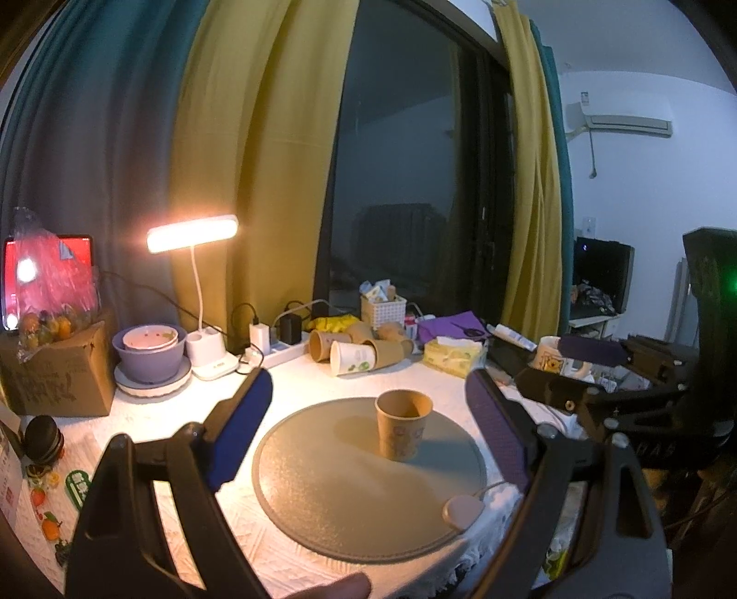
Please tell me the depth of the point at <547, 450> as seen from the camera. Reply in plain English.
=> Looks like 6.1 cm.
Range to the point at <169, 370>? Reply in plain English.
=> Close to 42.2 cm.
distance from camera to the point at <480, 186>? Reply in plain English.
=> Estimated at 116.7 cm.
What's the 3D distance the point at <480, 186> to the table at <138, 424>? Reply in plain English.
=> I get 143.6 cm.
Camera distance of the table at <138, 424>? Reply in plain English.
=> Estimated at 30.5 cm.
